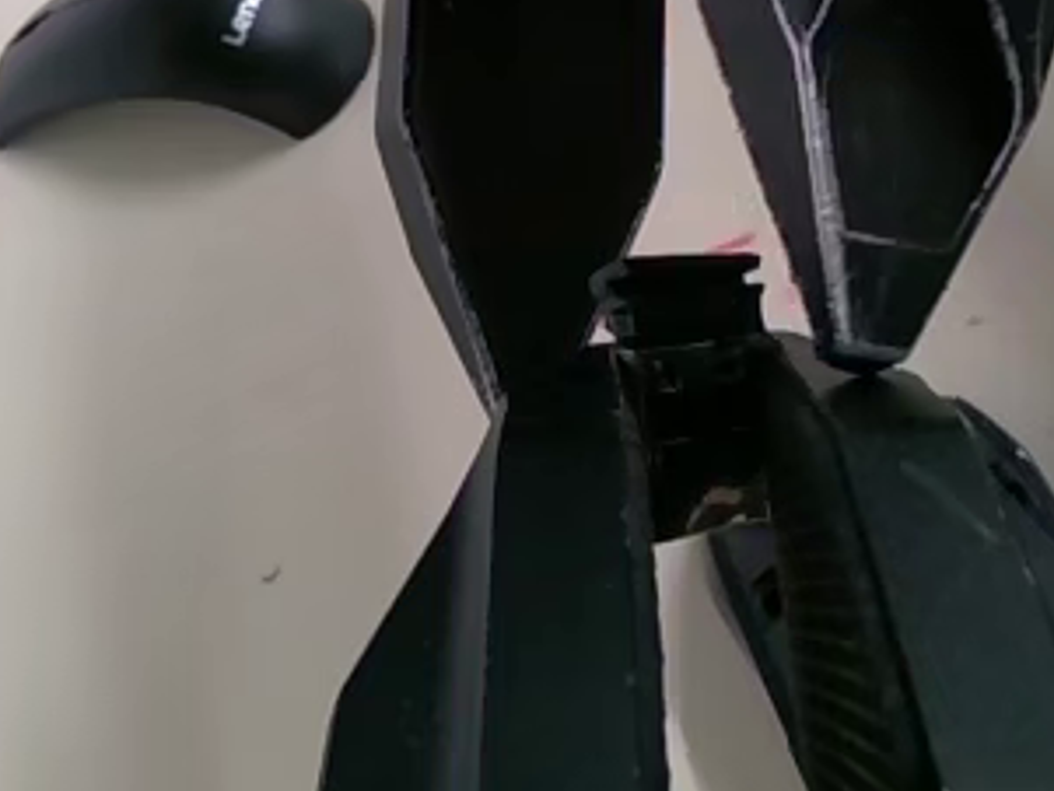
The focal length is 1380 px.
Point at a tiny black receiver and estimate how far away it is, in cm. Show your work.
Position in the image: (681, 327)
Edges: (600, 306), (757, 298)
Size in the image = √((757 - 600)² + (306 - 298)²) = 157 px
Real size ≈ 1.2 cm
Distance from the camera = focal length · real size / size in the image = 1380 · 1.2 / 157 = 10.5 cm
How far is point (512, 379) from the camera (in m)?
0.13
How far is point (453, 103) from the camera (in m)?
0.13
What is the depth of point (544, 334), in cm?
13.1
